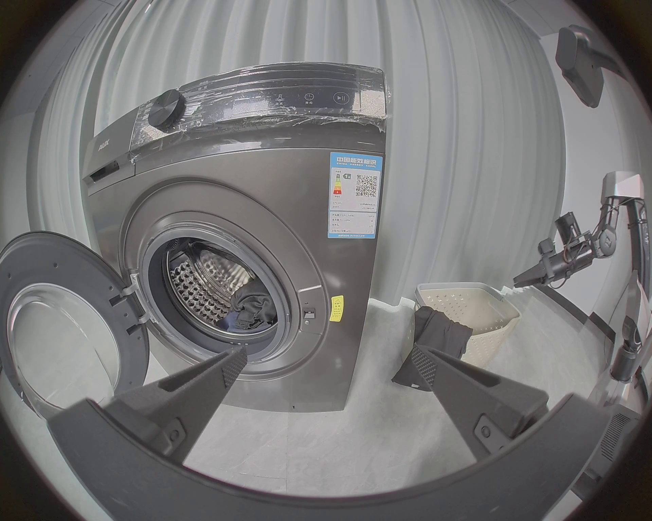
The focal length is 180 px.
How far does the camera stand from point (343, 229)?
0.234m

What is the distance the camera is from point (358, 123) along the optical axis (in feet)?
0.579

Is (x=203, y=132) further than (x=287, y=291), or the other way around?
(x=287, y=291)

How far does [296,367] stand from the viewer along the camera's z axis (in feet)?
1.172

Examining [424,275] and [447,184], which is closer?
[447,184]

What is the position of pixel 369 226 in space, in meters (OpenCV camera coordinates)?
(0.060, -0.046, 0.235)

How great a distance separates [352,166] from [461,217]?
3.236 ft

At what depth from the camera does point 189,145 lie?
17.2 cm

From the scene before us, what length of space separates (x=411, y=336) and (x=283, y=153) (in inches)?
28.15

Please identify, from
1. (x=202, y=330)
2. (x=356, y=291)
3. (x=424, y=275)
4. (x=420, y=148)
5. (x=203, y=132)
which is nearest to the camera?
(x=203, y=132)

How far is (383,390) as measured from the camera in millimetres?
560

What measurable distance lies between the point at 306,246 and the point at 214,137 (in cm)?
19.2

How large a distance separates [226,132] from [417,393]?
2.953 ft

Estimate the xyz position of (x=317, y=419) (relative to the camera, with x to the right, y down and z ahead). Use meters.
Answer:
(-0.029, 0.537, 0.463)

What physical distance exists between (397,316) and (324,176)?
0.972 m

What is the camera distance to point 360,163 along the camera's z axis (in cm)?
20.0

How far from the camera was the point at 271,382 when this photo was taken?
38.1cm

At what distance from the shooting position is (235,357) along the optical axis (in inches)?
3.29

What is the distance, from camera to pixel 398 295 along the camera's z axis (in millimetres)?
1004

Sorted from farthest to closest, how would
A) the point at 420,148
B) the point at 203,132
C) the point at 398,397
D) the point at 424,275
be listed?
the point at 424,275 → the point at 420,148 → the point at 398,397 → the point at 203,132

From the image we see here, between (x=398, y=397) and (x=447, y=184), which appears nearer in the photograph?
(x=398, y=397)

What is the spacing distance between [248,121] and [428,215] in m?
0.932

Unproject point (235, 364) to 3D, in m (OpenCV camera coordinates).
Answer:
(-0.050, 0.058, 0.083)
